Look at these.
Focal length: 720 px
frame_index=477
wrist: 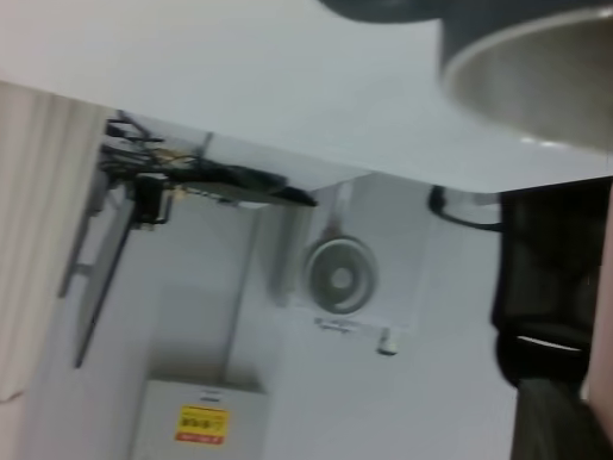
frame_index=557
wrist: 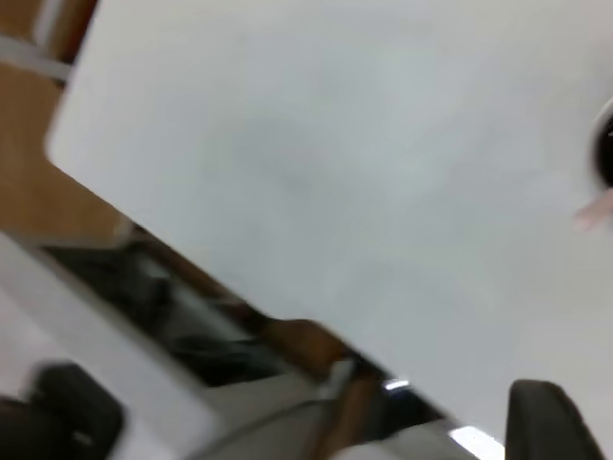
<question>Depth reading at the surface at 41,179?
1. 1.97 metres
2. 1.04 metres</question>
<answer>1</answer>
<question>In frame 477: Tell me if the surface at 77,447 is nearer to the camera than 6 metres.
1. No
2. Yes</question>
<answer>2</answer>
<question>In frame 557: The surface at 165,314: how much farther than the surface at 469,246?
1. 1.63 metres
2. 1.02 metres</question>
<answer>2</answer>
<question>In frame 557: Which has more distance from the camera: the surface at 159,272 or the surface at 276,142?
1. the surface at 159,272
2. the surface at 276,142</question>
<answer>1</answer>
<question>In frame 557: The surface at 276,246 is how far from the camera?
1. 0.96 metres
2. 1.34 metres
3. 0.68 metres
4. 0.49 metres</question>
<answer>3</answer>
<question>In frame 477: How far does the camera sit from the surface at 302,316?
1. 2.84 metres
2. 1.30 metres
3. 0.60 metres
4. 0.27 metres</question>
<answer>1</answer>
